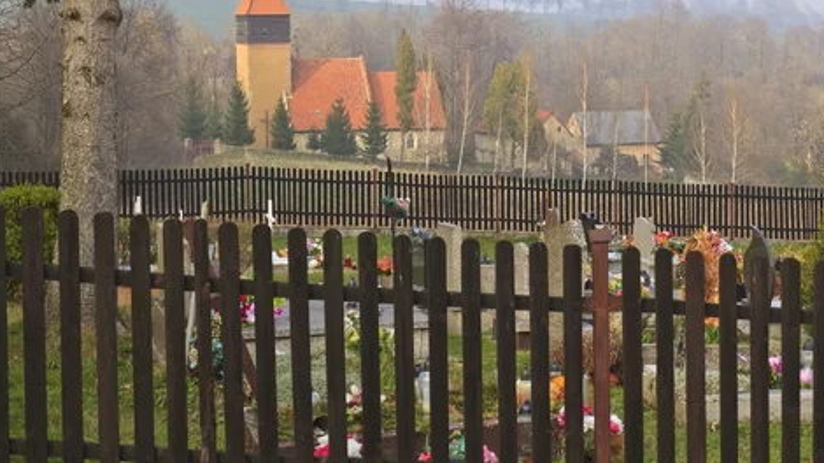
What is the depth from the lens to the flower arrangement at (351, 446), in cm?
825.0
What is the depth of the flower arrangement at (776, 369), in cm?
1075.0
